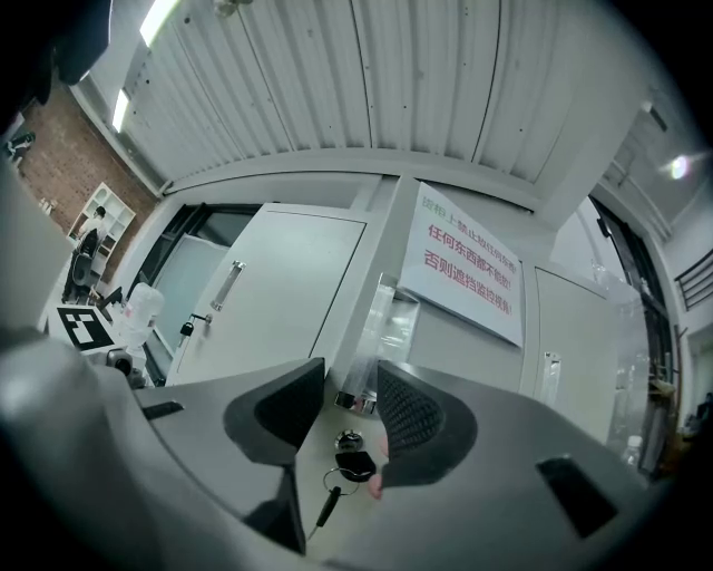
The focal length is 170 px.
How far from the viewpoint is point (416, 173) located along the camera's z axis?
3.170 feet

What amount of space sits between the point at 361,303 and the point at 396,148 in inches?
53.94

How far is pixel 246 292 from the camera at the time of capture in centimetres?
27.7

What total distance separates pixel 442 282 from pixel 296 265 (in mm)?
230

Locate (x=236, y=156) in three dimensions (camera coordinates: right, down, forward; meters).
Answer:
(-1.341, -1.438, 1.445)

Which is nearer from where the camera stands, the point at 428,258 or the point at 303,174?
the point at 428,258

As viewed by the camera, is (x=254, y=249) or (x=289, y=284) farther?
(x=254, y=249)

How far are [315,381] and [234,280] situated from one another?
298 mm

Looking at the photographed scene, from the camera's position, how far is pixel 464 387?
0.206 feet

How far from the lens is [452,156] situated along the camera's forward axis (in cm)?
91.4

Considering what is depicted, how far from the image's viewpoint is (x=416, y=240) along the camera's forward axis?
0.149 metres

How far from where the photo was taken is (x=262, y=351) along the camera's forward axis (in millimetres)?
225

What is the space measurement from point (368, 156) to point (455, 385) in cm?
134.4

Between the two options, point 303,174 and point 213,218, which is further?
point 213,218

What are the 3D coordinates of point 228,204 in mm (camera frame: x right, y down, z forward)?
(-1679, -1037, 1862)

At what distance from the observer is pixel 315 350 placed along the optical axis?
8.56 inches

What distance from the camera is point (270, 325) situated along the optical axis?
0.796 feet

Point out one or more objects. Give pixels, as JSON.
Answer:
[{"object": "black key", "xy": [353, 462]}, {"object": "pale grey metal locker door", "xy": [496, 359]}, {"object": "chrome pull handle", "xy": [357, 397]}]
